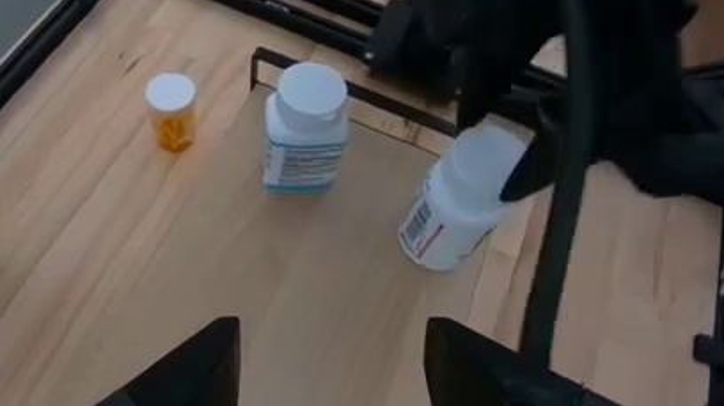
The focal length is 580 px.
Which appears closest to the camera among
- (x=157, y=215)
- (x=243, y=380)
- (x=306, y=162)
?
(x=243, y=380)

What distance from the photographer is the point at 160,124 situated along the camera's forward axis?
524 millimetres

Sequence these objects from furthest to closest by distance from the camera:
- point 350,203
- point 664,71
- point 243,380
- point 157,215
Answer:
point 157,215, point 350,203, point 243,380, point 664,71

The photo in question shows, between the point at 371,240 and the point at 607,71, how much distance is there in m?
0.19

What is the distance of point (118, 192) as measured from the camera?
1.706 ft

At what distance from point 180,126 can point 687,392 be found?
525mm

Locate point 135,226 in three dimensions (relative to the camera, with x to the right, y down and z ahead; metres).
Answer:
(-0.208, 0.021, 0.506)

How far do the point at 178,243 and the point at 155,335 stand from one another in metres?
0.06

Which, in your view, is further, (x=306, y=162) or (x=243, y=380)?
(x=306, y=162)

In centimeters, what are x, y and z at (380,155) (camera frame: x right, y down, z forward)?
(1.2, -3.4, 41.9)

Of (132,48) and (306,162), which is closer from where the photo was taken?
(306,162)

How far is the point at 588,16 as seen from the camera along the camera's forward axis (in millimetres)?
213

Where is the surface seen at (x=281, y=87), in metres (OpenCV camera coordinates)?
(-0.046, -0.065, 0.326)

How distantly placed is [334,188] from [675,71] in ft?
0.72

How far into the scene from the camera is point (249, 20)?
67.1cm

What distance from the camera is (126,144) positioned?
54.9 centimetres

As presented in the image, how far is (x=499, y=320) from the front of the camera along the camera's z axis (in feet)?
1.77

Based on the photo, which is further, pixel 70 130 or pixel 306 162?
pixel 70 130

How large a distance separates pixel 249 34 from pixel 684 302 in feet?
1.75

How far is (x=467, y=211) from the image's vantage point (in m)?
0.32

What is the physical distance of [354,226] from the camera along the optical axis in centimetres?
38.3

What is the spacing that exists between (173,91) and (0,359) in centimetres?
27.2

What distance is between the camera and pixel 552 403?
7.3cm
